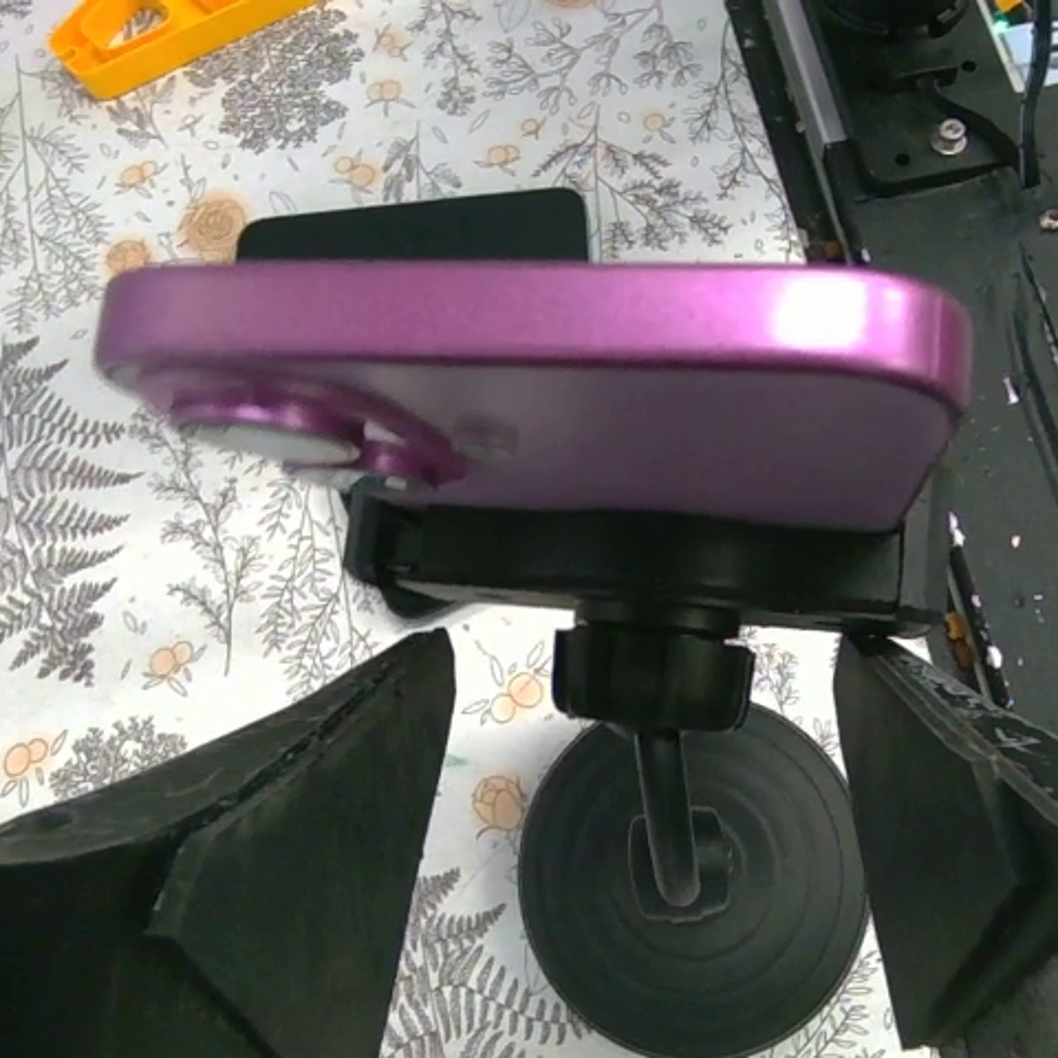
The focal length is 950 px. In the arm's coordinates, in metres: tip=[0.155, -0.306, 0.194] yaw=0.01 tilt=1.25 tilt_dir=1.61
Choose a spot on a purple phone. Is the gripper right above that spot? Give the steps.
Purple phone: pixel (713, 391)
Spot straight below the gripper: (636, 658)
Offset right in the picture ≈ 0.014 m
Offset up in the picture ≈ -0.003 m
Picture right, in the arm's axes = (cos(yaw), sin(yaw)) = (cos(0.01), sin(0.01)) = (1.000, 0.010)
Picture up, in the arm's axes = (-sin(yaw), cos(yaw)) = (-0.010, 1.000)
Move = offset right * picture right + offset up * picture up = 0.014 * (1.000, 0.010) + (-0.003) * (-0.010, 1.000) = (0.014, -0.003) m
New position = tip + move = (0.155, -0.306) + (0.014, -0.003) = (0.169, -0.309) m
Length of the move = sqrt(0.014^2 + (-0.003)^2) = 0.014 m
Lined up (within 0.02 m)? 0.014 < 0.02, so yes
